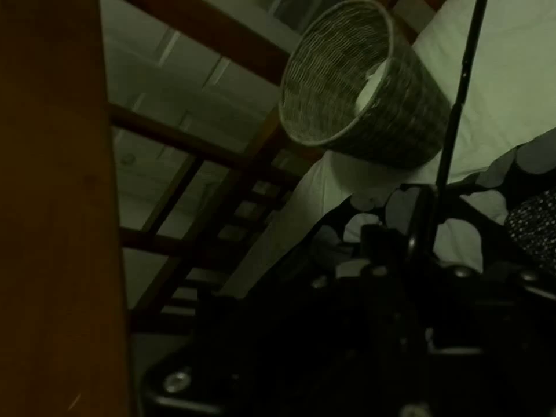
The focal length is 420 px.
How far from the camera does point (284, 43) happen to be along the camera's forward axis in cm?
171.8

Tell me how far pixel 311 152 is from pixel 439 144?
16.22 inches

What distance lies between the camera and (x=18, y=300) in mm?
183

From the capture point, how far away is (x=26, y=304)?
0.183 metres

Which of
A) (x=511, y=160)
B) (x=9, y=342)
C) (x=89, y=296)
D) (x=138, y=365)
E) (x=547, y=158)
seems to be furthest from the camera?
(x=138, y=365)

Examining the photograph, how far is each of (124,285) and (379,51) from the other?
76.4cm

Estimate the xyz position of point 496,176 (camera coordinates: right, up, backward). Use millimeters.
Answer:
(379, 55, -714)

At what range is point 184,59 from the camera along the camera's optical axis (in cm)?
161.7

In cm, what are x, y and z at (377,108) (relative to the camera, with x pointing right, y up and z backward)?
(15.9, 15.9, -66.6)

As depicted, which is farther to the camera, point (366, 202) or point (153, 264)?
point (153, 264)

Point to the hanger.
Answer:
[457, 110]

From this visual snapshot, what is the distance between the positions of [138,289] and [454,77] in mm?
1132

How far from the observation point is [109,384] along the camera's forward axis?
0.178 meters

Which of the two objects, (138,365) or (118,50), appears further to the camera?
(118,50)

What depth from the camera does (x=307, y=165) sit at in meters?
1.213

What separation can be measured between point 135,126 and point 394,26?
23.87 inches

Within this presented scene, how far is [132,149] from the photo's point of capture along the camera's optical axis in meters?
1.801

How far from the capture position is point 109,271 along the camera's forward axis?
8.72 inches
